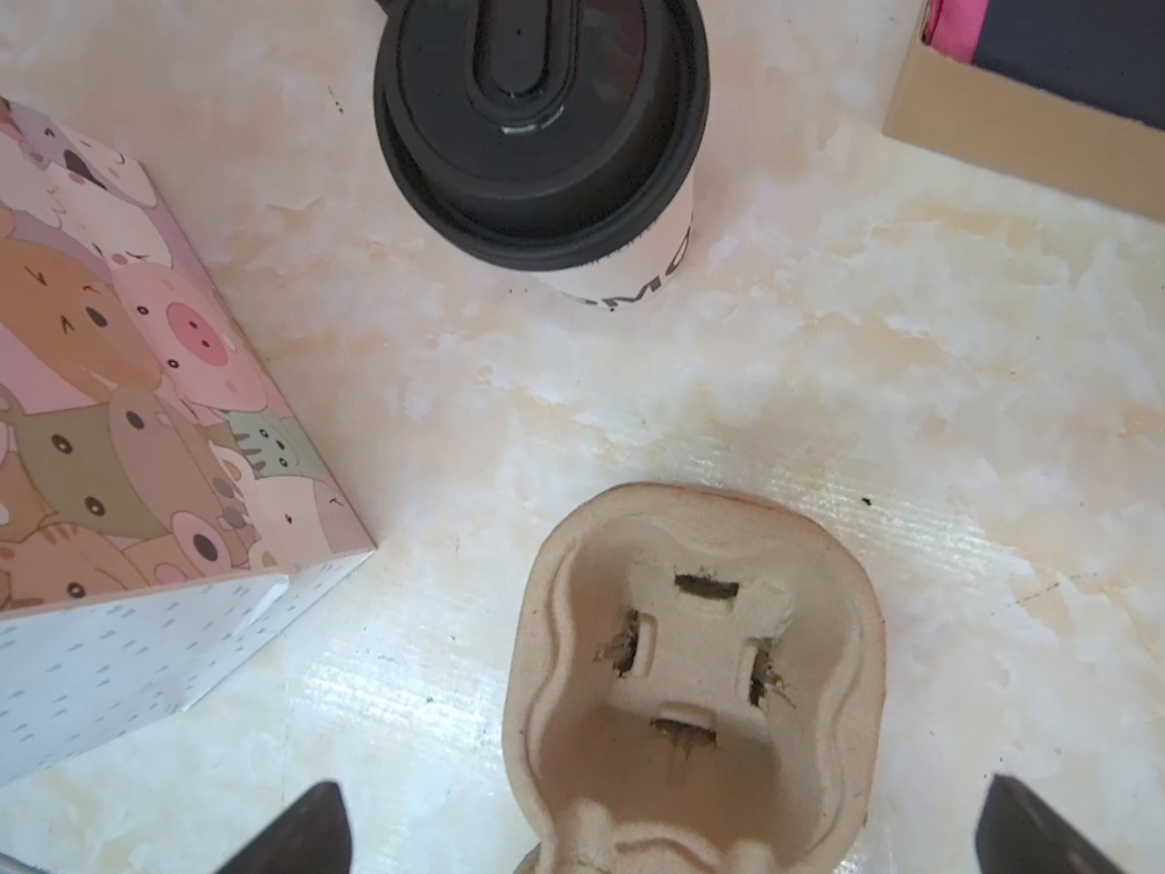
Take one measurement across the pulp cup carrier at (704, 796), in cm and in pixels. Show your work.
Actual size ~ 10.1 cm
Endpoints: (505, 761), (863, 824)
Size in pixels = sqrt((863 - 505)**2 + (824 - 761)**2) = 364 px
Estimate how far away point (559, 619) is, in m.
0.20
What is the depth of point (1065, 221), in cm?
26.0
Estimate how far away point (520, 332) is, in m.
0.28
